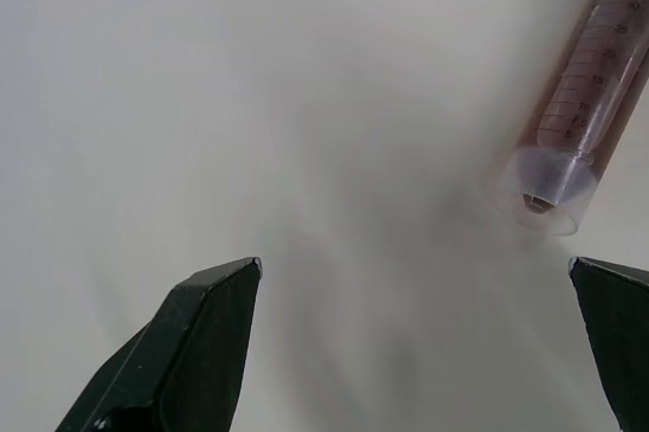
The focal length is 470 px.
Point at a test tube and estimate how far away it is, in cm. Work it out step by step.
Position in the image: (543, 185)
Edge pixels: (555, 69), (632, 106)
Size in the image = sqrt((632 - 555)^2 + (106 - 69)^2) = 85 px
Actual size: about 2.6 cm
Depth = focal length * actual size / size in the image = 470 * 2.6 / 85 = 14.4 cm
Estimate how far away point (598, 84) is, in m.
0.136
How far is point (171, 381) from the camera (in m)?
0.061
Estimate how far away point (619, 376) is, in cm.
8.3
